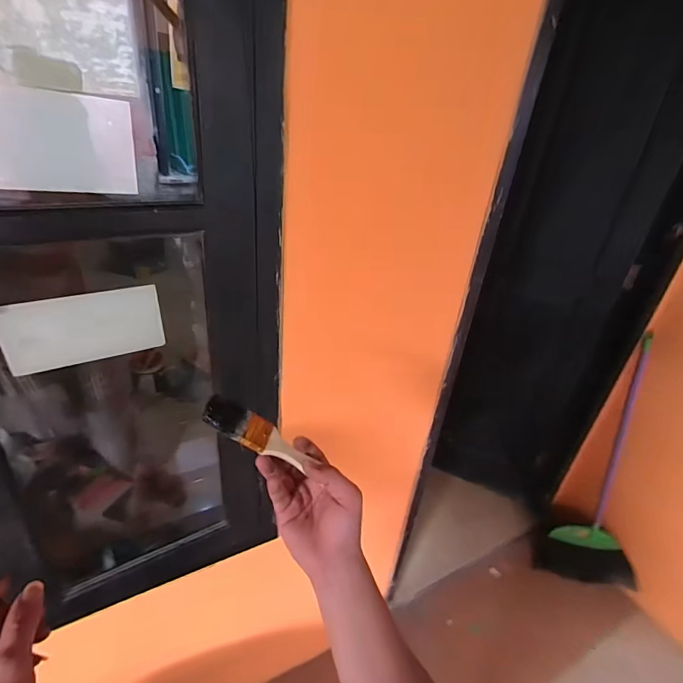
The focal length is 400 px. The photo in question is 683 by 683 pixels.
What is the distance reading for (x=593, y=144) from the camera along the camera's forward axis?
1.153m

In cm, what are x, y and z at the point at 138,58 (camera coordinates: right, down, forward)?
(-19.7, -27.2, 38.9)

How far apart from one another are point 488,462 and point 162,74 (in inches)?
75.89

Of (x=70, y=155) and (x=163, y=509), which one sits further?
(x=163, y=509)

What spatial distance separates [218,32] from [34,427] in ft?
4.860

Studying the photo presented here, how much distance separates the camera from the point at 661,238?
115.8cm

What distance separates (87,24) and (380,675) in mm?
644

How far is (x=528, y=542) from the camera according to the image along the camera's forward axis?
1.767m

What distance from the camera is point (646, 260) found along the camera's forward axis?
1.186 metres

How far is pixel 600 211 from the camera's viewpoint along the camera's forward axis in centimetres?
121.2

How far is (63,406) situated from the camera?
1572 millimetres

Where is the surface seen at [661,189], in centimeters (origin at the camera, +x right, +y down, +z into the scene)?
(90.9, -43.1, 114.4)

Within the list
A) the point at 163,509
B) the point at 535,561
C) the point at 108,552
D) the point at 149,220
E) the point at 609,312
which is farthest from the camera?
the point at 535,561

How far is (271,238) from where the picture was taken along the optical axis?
541 millimetres

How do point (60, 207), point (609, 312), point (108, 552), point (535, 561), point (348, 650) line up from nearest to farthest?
point (348, 650) < point (60, 207) < point (108, 552) < point (609, 312) < point (535, 561)

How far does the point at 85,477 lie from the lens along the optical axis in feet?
4.198

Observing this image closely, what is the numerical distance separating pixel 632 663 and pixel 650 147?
4.728 feet

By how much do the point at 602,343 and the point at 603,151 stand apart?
0.609 m

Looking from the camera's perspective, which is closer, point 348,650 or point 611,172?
point 348,650

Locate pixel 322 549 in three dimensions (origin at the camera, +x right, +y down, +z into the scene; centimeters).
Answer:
(-1.8, 19.5, 37.4)

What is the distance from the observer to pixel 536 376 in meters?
1.647

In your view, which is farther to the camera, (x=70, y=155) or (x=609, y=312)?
(x=609, y=312)

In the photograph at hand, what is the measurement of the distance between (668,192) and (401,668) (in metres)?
1.371
